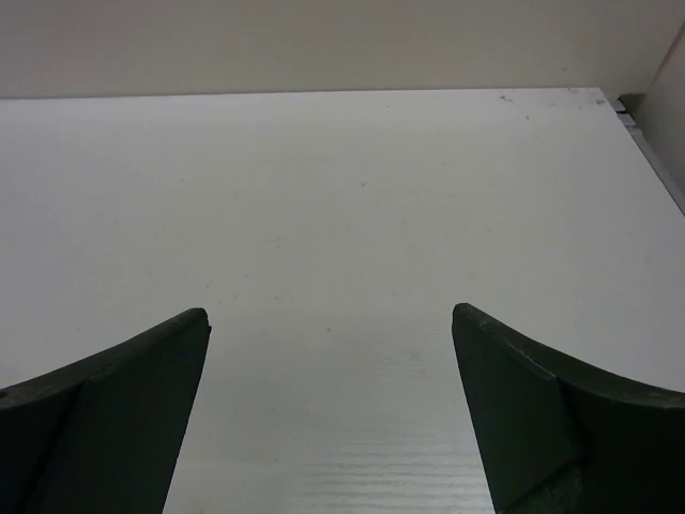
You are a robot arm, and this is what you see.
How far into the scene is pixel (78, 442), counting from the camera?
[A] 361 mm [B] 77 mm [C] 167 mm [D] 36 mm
[B]
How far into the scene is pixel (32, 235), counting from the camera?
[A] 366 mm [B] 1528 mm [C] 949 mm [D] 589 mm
[A]
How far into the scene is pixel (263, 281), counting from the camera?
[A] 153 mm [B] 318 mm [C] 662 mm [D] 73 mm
[B]
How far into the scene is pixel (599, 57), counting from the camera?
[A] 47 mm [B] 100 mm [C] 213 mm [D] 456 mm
[D]
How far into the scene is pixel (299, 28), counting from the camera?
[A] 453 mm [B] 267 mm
[A]
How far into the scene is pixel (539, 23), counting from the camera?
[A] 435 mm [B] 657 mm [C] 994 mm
[A]
